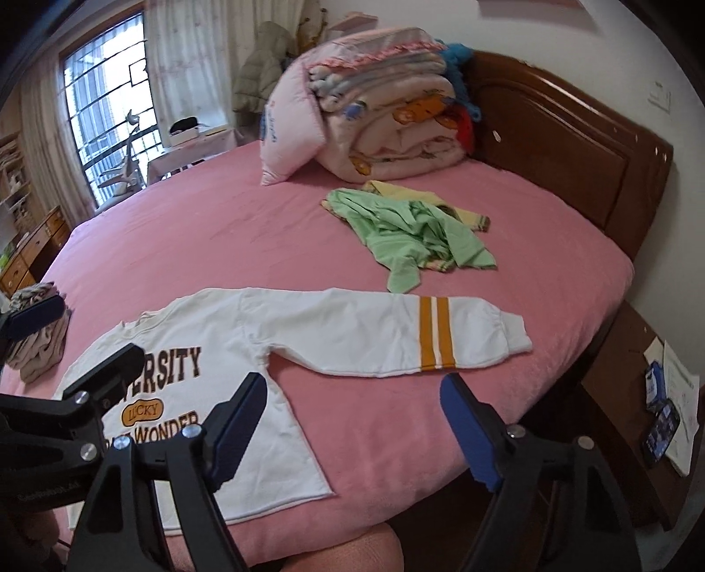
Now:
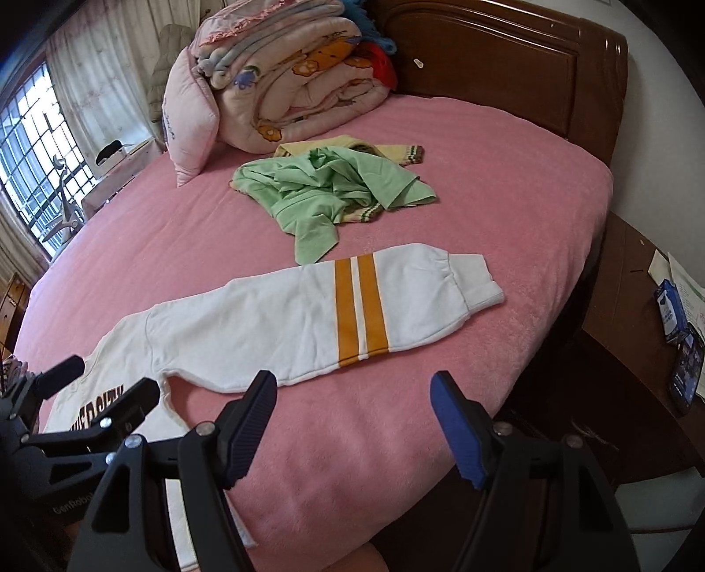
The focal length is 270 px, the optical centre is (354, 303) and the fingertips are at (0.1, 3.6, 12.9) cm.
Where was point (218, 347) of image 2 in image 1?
[318, 338]
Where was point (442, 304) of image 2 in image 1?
[493, 343]
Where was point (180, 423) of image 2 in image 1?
[276, 391]
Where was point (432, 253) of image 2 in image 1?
[490, 308]
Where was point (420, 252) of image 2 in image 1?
[481, 305]
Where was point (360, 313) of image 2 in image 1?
[436, 337]
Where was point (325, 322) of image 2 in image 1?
[411, 338]
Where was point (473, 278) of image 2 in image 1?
[514, 331]
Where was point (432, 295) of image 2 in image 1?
[486, 336]
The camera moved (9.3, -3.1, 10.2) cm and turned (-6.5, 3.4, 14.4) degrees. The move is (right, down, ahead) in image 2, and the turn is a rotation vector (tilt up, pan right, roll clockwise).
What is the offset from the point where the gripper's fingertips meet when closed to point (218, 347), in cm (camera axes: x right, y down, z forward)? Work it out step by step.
Same point in image 1: (318, 338)
Lens distortion: too large to triangulate
Depth ≈ 28.5 cm
Right of the camera ≈ -15.9 cm
Down from the camera ≈ 5.2 cm
From the fingertips = (right, down, depth) - fingertips = (-15.9, 5.2, 28.5) - (0.1, 3.6, 12.9) = (-16.0, 1.6, 15.6) cm
Between the fingers? no
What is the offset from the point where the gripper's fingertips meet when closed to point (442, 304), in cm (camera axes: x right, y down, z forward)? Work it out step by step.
Same point in image 1: (493, 343)
Lens distortion: too large to triangulate
Depth ≈ 25.1 cm
Right of the camera ≈ 8.6 cm
Down from the camera ≈ 0.1 cm
From the fingertips = (right, down, depth) - fingertips = (8.6, 0.1, 25.1) - (0.1, 3.6, 12.9) = (8.5, -3.5, 12.2) cm
Between the fingers? no
